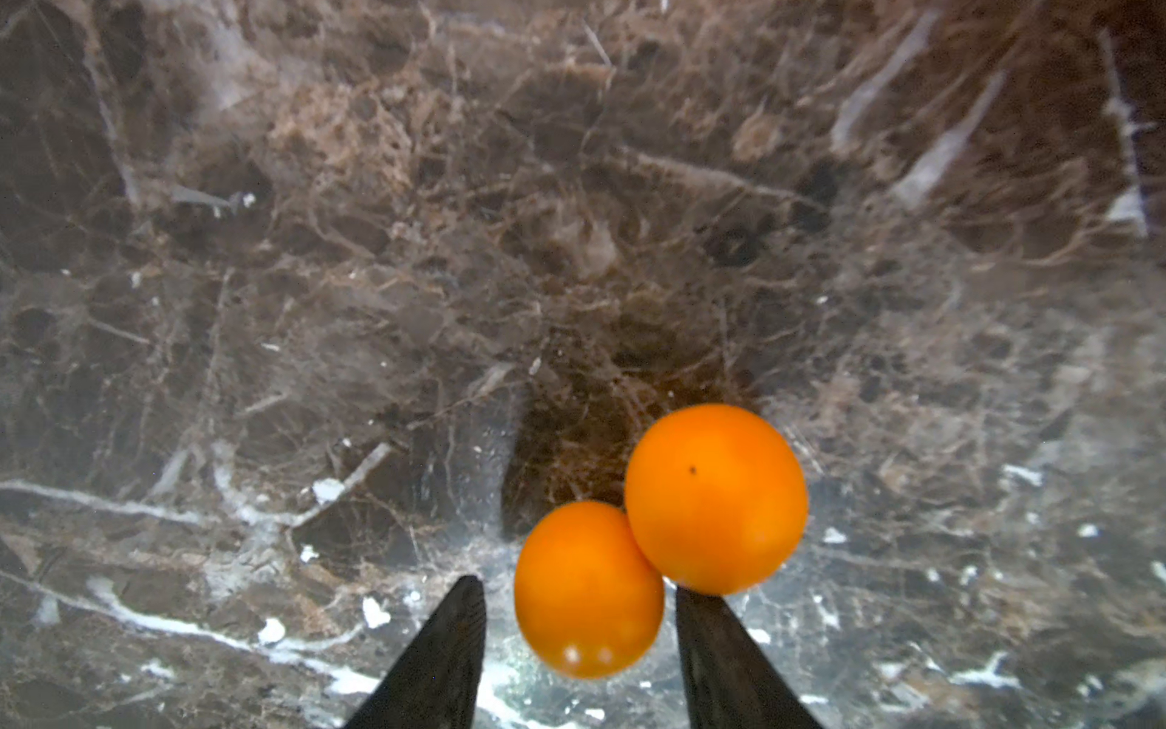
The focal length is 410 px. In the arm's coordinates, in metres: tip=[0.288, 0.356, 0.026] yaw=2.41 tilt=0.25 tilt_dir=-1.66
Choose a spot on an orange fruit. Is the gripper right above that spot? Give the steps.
Orange fruit: at (589, 588)
Where the gripper would land: (583, 596)
Error right in the picture ≈ 0.003 m
Error up in the picture ≈ 0.013 m
Picture right, in the arm's axes = (cos(yaw), sin(yaw)) = (cos(2.41), sin(2.41)) = (-0.744, 0.668)
Picture up, in the arm's axes = (-sin(yaw), cos(yaw)) = (-0.668, -0.744)
Move = error right × picture right + error up × picture up = 0.003 × (-0.744, 0.668) + 0.013 × (-0.668, -0.744) = (-0.011, -0.008) m
Goal = tip + move = (0.288, 0.356) + (-0.011, -0.008) = (0.277, 0.348) m
Length of the move = √((-0.011)² + (-0.008)²) = 0.014 m
Lined up (within 0.02 m)? 0.014 < 0.02, so yes
